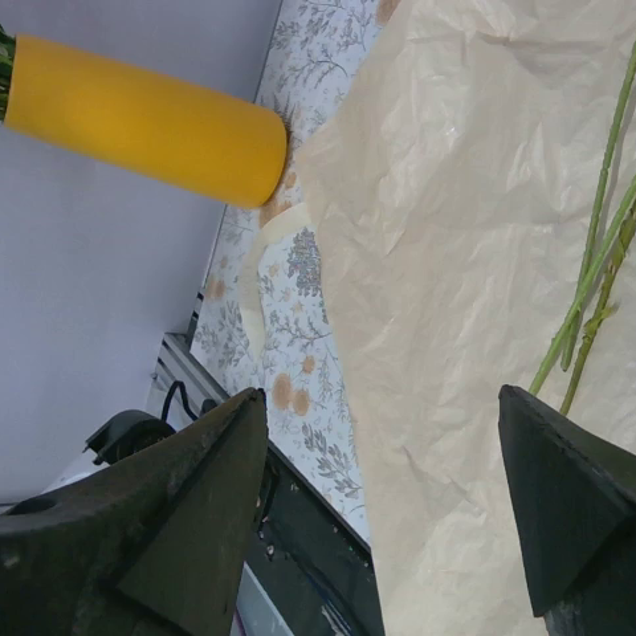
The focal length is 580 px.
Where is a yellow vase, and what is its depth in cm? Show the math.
Pixel: (101, 106)
Edges: (128, 169), (159, 75)
Span in pixels = √((159 - 128)² + (169 - 75)²) = 99 px
Physical span ≈ 10.2 cm
Depth = focal length · physical span / span in pixels = 580 · 10.2 / 99 = 59.8 cm
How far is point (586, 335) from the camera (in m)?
0.351
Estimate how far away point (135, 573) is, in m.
0.071
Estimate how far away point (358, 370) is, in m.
0.511
